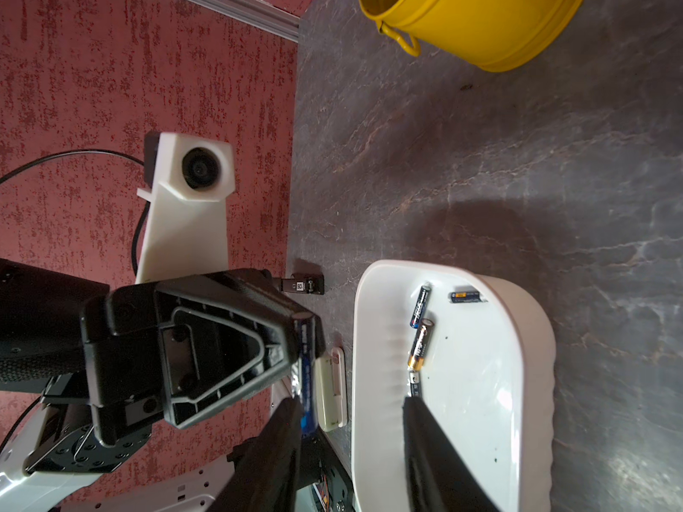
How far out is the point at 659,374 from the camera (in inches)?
5.89

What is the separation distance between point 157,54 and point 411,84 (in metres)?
0.529

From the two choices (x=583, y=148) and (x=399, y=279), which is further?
(x=399, y=279)

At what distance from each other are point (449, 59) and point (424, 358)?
270 mm

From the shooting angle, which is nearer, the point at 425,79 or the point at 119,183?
the point at 425,79

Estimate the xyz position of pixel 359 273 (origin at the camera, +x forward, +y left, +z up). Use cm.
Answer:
(40.2, -2.5, -2.2)

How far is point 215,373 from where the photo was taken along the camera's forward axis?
140 mm

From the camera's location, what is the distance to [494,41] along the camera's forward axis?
186 millimetres

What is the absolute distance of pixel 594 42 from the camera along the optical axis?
6.67 inches

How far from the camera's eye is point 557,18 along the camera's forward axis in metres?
0.177

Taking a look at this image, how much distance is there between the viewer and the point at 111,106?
532mm

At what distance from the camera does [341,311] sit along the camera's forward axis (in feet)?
1.461

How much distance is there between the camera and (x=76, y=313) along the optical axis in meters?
0.178

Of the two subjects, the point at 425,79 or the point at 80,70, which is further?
the point at 80,70

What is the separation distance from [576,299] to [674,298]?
0.042 metres

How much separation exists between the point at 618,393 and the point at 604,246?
0.079m

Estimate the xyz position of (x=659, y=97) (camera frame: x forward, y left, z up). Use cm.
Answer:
(14.7, -16.8, 7.8)
